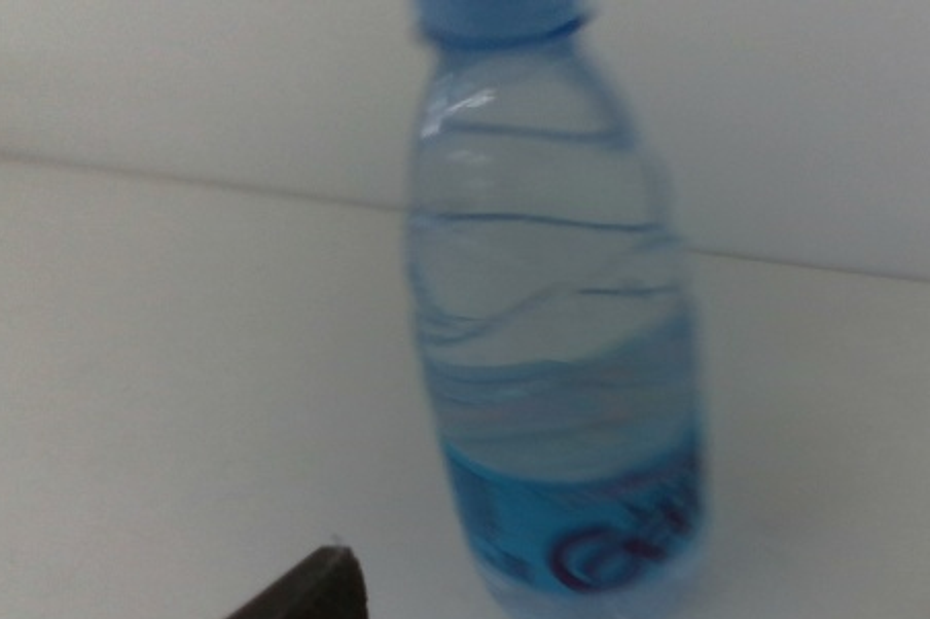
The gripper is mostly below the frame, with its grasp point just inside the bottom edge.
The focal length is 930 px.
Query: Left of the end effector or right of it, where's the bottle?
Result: left
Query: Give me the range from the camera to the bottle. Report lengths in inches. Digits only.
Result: 7.5
